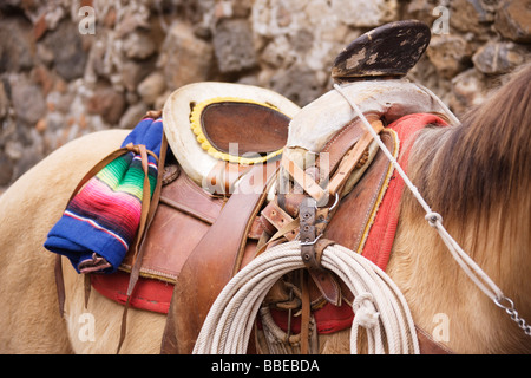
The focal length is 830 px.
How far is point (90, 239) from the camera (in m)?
1.44
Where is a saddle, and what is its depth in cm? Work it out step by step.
Location: (273, 191)
Edges: (131, 305), (428, 32)
Size in the image = sqrt((428 - 131)**2 + (305 - 32)**2) = 403 px
True size ~ 65.5 cm
Depth = focal length * true size / size in the image = 830 * 65.5 / 403 = 134.9 cm
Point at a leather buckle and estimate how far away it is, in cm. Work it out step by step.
Location: (316, 248)
Edges: (306, 199), (330, 302)
Size in the image = sqrt((330 - 306)**2 + (302 - 199)**2) = 106 px
True size ~ 15.7 cm
Depth = focal length * true size / size in the image = 830 * 15.7 / 106 = 122.9 cm
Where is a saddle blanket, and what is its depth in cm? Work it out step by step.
Location: (329, 312)
Edges: (117, 301), (446, 124)
Size in the image = sqrt((446 - 117)**2 + (301 - 124)**2) = 374 px
True size ~ 55.9 cm
Depth = focal length * true size / size in the image = 830 * 55.9 / 374 = 124.1 cm
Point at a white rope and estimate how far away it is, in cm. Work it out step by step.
Location: (288, 258)
Edges: (215, 302), (406, 302)
Size in the image = 406 - 215 = 191 px
True size ~ 27.4 cm
Depth = focal length * true size / size in the image = 830 * 27.4 / 191 = 119.1 cm
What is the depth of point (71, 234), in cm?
144.8
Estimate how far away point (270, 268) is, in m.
1.24
